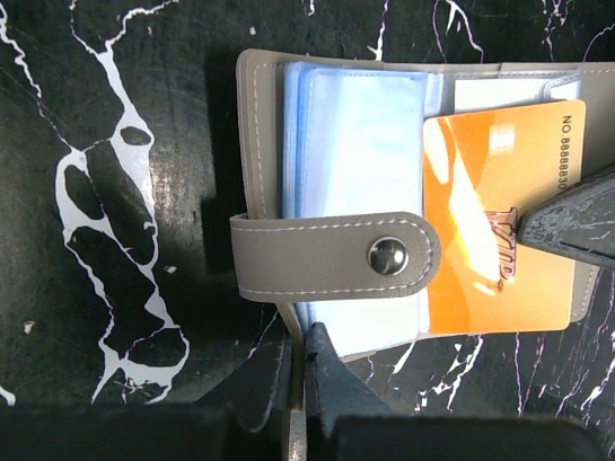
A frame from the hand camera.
How far is the card holder @ x=613, y=85 from my fingertips?
6 inches.
How far is the orange credit card @ x=495, y=162 from my fingertips?
4 inches.
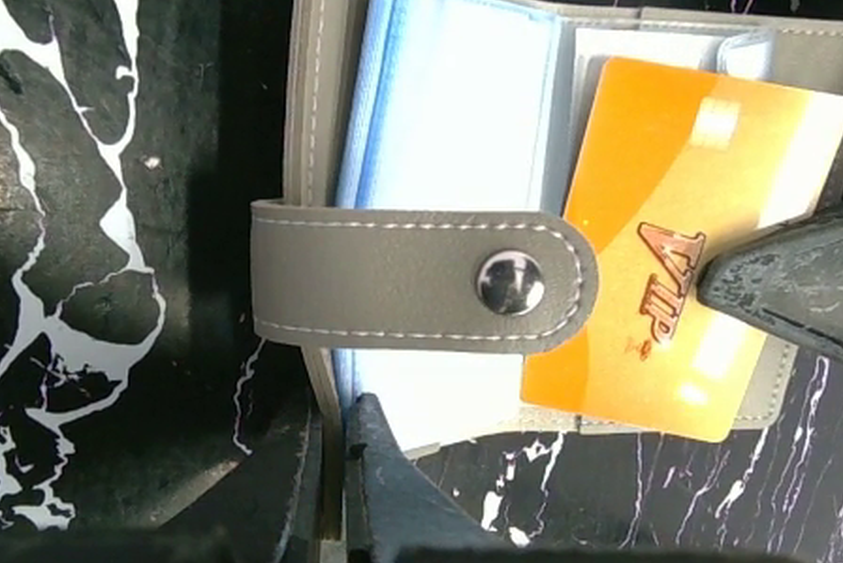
How far is the orange credit card @ x=697, y=160 from my fingertips?
4 inches.
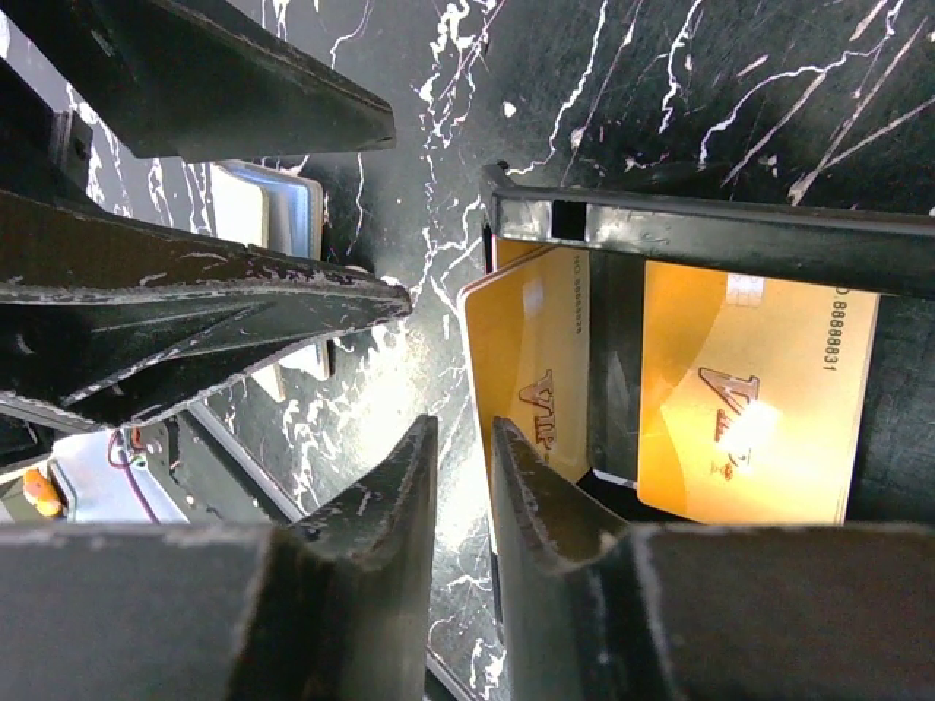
How far is the yellow card @ x=751, y=402 from my fingertips?
3 inches.
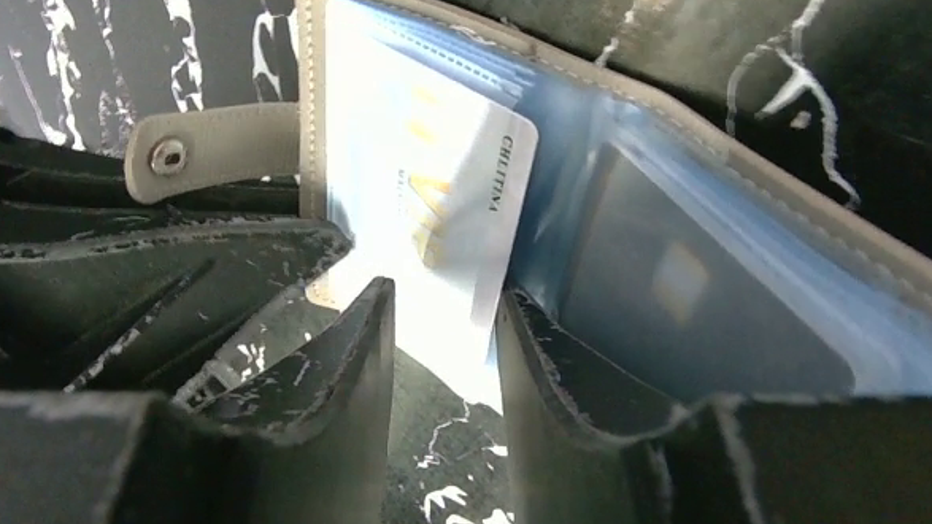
How far is the strap @ x=180, y=153 from my fingertips?
3 inches.
